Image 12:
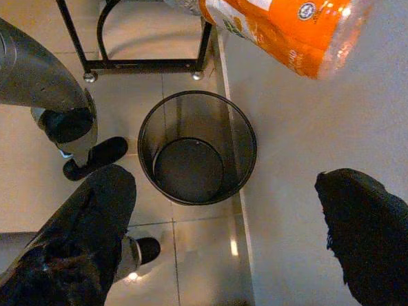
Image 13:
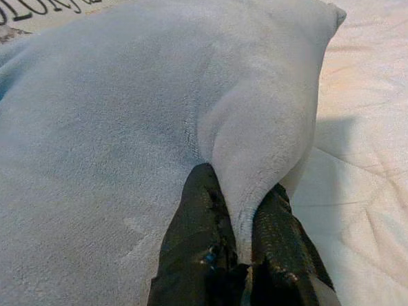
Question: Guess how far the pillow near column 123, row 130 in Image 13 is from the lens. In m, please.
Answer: Estimated at 0.112 meters.

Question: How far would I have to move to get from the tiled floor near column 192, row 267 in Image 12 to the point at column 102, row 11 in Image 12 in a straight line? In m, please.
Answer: That's roughly 0.664 meters.

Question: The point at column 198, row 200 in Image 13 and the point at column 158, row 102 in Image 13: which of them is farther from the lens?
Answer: That's the point at column 158, row 102 in Image 13.

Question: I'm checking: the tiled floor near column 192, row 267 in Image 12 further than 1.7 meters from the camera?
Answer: no

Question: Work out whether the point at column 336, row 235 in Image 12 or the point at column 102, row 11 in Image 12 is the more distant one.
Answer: The point at column 102, row 11 in Image 12, it's more distant.

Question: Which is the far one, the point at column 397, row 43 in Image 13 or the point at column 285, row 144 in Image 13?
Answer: The more distant is the point at column 397, row 43 in Image 13.

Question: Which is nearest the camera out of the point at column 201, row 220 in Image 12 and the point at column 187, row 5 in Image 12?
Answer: That would be the point at column 187, row 5 in Image 12.

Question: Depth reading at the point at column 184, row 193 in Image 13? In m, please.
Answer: I'd say 0.076 meters.

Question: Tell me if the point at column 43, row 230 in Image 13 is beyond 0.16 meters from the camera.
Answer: no

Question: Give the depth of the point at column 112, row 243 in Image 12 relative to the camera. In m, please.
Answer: 0.077 meters or so.

